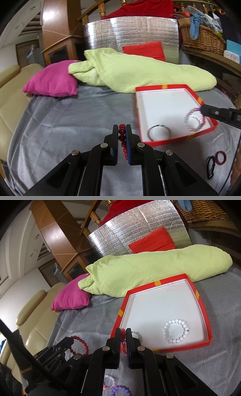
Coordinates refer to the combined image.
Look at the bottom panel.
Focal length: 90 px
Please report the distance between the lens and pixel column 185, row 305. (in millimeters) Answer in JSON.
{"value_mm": 219}

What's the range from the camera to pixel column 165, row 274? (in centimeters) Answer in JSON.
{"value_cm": 32.0}

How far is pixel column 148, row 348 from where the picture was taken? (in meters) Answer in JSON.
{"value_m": 0.203}

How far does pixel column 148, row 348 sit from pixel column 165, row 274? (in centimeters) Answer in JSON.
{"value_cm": 27.5}

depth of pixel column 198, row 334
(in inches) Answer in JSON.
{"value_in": 5.7}

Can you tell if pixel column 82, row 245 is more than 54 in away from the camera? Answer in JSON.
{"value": false}

